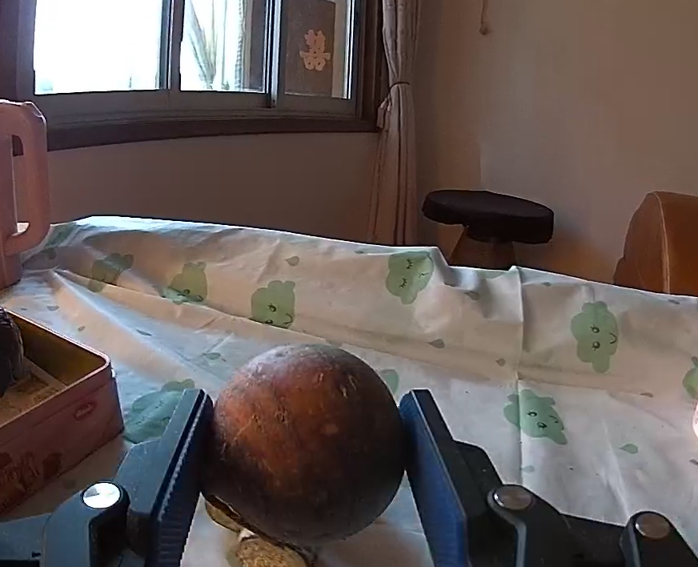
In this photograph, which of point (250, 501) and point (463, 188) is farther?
point (463, 188)

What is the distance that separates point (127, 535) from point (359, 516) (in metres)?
0.049

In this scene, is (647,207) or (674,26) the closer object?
(647,207)

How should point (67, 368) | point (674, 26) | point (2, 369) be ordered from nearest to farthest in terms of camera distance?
point (2, 369)
point (67, 368)
point (674, 26)

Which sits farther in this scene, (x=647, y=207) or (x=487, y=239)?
(x=487, y=239)

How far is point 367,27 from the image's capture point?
7.170 ft

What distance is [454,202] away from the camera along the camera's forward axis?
2096 millimetres

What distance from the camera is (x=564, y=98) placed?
6.982 ft

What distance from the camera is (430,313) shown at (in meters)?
0.408

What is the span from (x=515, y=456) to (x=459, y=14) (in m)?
2.566

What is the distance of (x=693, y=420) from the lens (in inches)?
12.15

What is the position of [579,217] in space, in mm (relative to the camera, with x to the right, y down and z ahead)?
(1151, -319, 2245)

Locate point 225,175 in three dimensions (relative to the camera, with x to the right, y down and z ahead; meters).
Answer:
(-0.428, -0.377, 1.650)

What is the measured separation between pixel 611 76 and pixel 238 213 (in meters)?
1.840

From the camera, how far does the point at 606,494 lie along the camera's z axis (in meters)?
0.244

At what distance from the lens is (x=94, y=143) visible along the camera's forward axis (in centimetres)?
120.3

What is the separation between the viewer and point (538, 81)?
217.4 centimetres

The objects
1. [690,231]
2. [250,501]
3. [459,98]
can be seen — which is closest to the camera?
[250,501]

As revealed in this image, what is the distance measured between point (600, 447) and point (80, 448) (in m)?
0.326

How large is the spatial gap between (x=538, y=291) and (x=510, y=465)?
18.9 centimetres

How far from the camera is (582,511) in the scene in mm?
231

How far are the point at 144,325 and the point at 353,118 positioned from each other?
201.6cm

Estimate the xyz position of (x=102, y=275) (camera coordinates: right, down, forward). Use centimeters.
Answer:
(-25.4, -0.7, 46.2)
